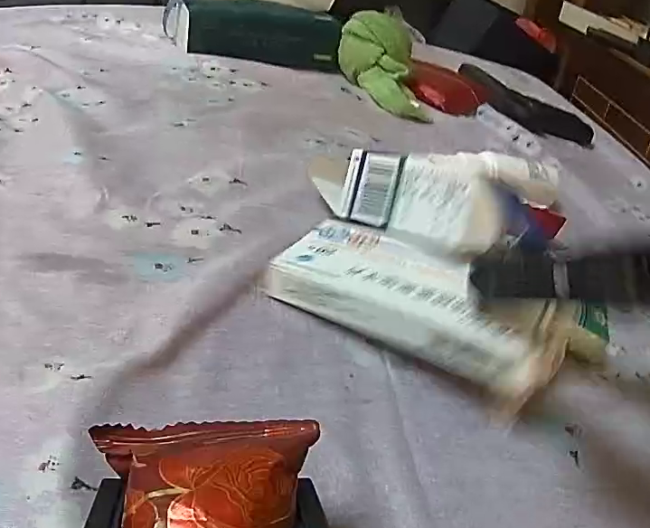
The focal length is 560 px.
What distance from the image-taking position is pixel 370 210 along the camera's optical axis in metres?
0.256

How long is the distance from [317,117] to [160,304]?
24.5cm

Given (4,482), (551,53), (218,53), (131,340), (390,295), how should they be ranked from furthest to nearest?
(551,53) → (218,53) → (390,295) → (131,340) → (4,482)

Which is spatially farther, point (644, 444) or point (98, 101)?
point (98, 101)

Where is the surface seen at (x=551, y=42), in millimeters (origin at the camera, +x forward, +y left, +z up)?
(1352, -639, 612)

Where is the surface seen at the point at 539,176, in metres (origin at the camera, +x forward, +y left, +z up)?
(0.357, -0.147, 0.062)

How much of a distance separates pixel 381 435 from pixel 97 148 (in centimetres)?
22.5

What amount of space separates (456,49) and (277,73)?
1.075 metres

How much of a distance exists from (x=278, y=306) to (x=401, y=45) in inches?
13.95

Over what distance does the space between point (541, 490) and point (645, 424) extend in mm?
86

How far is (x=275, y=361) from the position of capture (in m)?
0.194

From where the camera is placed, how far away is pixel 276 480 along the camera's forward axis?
0.098m

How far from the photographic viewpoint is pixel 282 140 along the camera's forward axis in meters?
0.358

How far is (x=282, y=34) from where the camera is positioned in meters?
0.481

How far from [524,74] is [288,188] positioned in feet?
2.061

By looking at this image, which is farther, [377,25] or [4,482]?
[377,25]

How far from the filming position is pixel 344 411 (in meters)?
0.183

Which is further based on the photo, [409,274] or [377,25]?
[377,25]

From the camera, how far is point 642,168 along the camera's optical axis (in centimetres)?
56.2

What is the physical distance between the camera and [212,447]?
102mm

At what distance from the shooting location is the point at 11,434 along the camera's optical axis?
0.139m

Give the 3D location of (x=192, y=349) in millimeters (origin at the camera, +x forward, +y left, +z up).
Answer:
(188, 46, -30)

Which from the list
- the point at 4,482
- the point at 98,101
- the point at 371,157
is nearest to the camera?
the point at 4,482
